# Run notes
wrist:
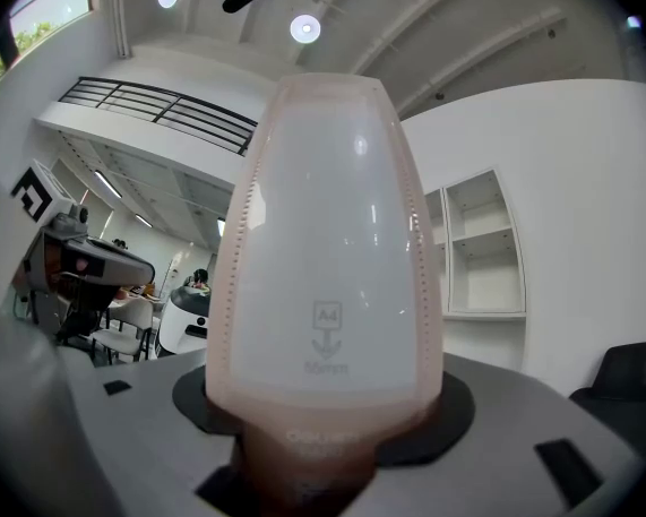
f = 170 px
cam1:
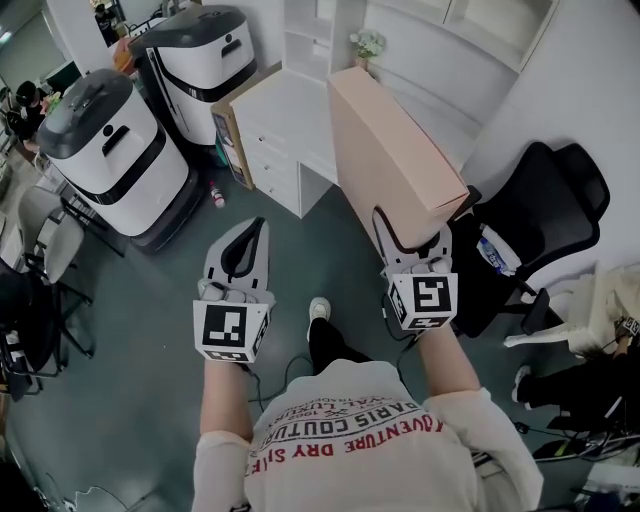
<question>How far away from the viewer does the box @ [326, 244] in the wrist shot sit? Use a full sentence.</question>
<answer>The distance between the camera and the box @ [326, 244] in the wrist shot comes out to 0.071 m.</answer>
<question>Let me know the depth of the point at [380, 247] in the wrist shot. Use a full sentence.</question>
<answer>The camera depth at the point at [380, 247] in the wrist shot is 0.071 m.</answer>
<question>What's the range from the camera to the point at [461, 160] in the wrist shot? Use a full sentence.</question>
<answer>By my estimate, the point at [461, 160] in the wrist shot is 0.847 m from the camera.</answer>
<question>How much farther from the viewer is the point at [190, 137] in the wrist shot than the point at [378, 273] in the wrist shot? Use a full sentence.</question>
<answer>Along the optical axis, the point at [190, 137] in the wrist shot is offset behind the point at [378, 273] in the wrist shot by 1.470 m.</answer>
